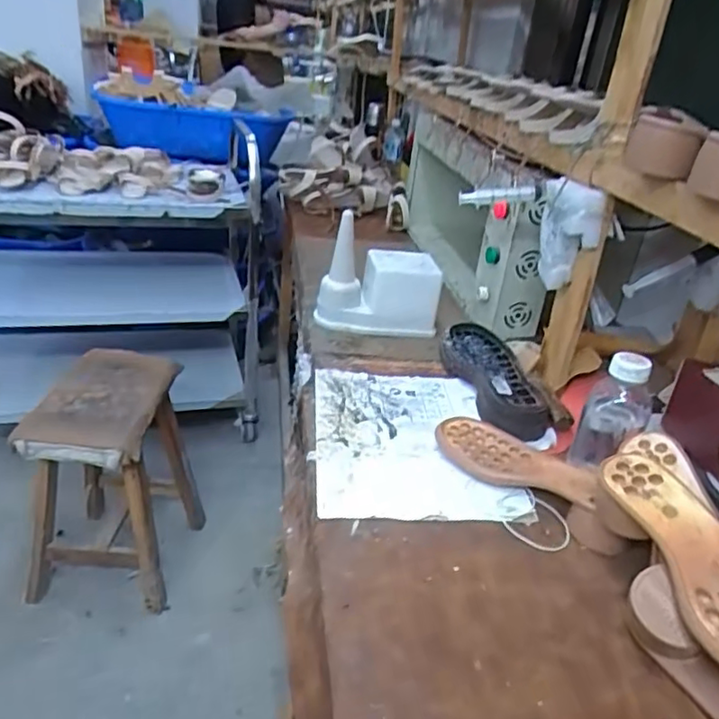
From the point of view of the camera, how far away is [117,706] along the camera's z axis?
1.118 m

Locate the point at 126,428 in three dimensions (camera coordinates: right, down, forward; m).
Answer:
(-0.422, 0.125, 1.100)

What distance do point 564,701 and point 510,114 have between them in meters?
0.844

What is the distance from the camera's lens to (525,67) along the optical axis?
1620 millimetres

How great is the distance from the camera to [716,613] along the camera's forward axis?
0.468 meters

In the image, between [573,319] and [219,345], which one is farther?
[219,345]

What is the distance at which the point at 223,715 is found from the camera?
113.0 centimetres

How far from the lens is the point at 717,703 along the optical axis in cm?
46.5

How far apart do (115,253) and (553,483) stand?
68.38 inches

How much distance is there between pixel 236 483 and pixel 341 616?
1207 mm

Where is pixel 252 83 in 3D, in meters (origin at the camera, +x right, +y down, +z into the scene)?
(-0.334, -0.865, 1.901)

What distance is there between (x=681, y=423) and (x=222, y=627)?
0.996 m

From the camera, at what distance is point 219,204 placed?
4.812 ft

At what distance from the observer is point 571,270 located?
794 millimetres

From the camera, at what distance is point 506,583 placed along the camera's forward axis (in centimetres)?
55.9

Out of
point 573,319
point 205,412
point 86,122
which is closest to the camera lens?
point 573,319

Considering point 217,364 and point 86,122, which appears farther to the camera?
point 86,122

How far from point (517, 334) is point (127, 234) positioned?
140.5 centimetres

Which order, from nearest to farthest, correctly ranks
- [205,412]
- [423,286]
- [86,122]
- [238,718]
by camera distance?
[423,286], [238,718], [205,412], [86,122]

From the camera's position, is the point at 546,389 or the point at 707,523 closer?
the point at 707,523

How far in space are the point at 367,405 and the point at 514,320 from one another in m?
0.348

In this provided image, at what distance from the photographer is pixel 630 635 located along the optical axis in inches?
20.76

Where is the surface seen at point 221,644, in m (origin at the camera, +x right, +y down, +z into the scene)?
(-0.287, 0.592, 1.261)
